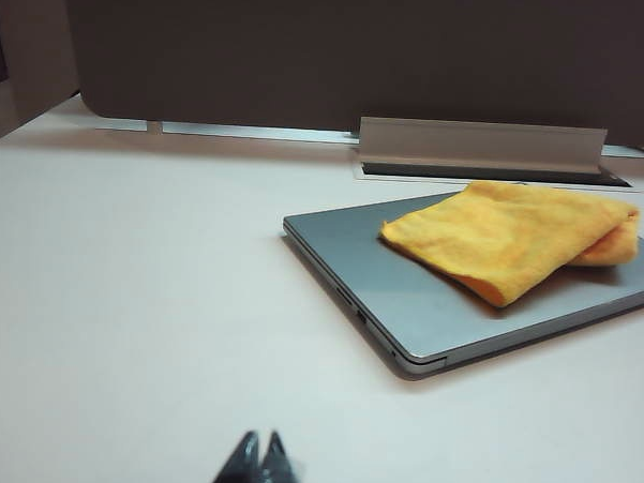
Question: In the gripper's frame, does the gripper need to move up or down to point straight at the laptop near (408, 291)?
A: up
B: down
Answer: B

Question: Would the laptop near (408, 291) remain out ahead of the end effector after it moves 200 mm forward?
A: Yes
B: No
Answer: A

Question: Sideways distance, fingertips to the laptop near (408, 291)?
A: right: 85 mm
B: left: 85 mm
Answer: A

